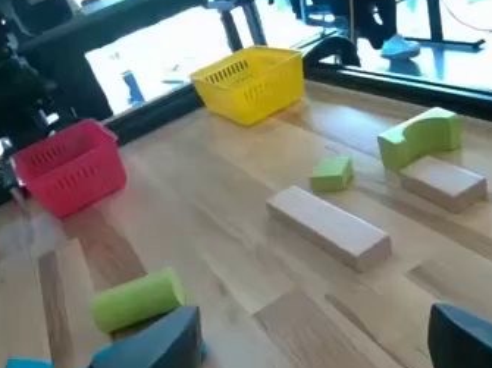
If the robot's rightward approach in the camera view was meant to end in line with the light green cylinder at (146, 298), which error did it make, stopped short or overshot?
overshot

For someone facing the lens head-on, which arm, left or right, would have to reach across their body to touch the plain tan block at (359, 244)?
right

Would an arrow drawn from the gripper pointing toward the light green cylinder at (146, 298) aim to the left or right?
left

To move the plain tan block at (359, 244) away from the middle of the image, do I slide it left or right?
right

